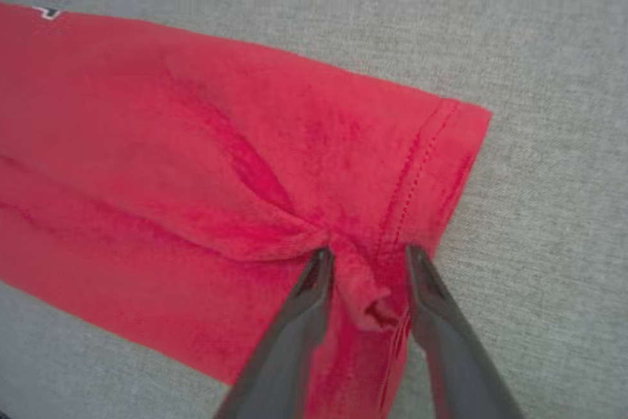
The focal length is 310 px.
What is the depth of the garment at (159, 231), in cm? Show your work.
Physical size ≈ 14.1 cm
Endpoints: (124, 337), (226, 39)
Size in the image = sqrt((226 - 124)^2 + (337 - 39)^2) = 315 px
Distance = focal length * physical size / size in the image = 310 * 14.1 / 315 = 13.9 cm
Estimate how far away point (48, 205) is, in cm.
15.6
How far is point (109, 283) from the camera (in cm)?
14.6
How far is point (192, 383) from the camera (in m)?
0.13
